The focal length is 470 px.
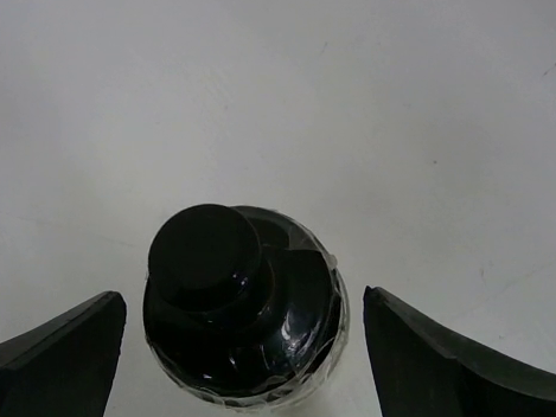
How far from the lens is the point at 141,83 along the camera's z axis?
0.296 m

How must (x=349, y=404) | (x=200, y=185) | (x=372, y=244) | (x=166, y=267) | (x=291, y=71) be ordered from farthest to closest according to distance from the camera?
1. (x=291, y=71)
2. (x=200, y=185)
3. (x=372, y=244)
4. (x=349, y=404)
5. (x=166, y=267)

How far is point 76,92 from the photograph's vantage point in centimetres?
29.8

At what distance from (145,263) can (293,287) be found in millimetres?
148

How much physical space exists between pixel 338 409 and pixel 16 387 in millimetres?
161

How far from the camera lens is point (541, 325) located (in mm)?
219

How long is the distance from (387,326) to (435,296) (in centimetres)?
11.9

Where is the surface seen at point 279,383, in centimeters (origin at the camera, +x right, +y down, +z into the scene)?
(0.0, 4.5, 11.7)

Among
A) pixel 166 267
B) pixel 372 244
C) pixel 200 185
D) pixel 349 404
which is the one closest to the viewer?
pixel 166 267

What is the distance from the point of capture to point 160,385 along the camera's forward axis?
221 mm

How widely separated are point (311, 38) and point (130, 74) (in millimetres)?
116

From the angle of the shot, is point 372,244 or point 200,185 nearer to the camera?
point 372,244

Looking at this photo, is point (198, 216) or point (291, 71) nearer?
point (198, 216)

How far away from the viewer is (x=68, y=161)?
0.277 m

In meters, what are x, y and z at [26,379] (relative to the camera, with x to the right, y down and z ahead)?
(-0.048, 0.033, 0.086)

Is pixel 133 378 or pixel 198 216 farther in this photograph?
pixel 133 378

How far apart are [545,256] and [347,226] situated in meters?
0.097

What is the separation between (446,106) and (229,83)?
0.417 ft

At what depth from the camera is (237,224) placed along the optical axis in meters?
0.099

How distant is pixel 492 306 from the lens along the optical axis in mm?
224

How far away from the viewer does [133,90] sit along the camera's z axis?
11.60 inches

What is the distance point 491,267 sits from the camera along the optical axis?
232 mm

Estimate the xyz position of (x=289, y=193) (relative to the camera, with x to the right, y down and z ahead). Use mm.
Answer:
(6, -8, 256)
